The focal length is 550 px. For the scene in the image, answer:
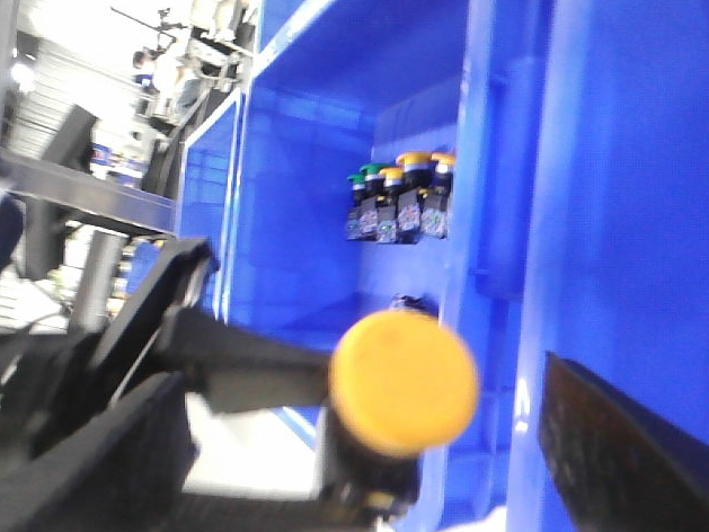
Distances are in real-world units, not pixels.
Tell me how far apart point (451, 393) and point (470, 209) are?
110 mm

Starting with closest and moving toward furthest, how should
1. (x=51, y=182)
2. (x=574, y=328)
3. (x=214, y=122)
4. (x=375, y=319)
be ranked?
1. (x=375, y=319)
2. (x=574, y=328)
3. (x=214, y=122)
4. (x=51, y=182)

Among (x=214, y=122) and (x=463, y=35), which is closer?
(x=463, y=35)

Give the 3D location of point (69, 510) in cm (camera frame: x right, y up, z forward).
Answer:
(-3.7, -3.2, 7.4)

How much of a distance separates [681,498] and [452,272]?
167 mm

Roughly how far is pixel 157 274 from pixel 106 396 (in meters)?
0.049

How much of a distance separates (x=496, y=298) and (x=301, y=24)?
1.096ft

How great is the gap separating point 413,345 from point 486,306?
4.02 inches

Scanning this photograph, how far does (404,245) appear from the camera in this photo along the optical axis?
1.841ft

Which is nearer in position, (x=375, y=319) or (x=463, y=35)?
(x=375, y=319)

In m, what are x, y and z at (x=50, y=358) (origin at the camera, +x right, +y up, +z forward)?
(-0.103, -0.031, 0.190)

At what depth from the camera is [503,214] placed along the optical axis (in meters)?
0.230

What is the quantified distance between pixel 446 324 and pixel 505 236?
0.147 ft

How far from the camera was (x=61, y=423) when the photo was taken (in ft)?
0.595

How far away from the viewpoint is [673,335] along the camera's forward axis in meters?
0.201

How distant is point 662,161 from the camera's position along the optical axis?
199mm

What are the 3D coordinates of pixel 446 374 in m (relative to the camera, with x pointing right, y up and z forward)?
(0.023, -0.028, 0.140)

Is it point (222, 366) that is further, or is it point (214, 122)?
point (214, 122)

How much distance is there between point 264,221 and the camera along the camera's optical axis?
0.625 metres

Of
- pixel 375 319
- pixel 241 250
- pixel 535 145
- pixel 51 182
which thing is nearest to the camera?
pixel 375 319

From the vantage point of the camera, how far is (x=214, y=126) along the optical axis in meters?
0.797

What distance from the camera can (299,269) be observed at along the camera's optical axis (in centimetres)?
64.0

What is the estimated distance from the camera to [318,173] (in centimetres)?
64.8
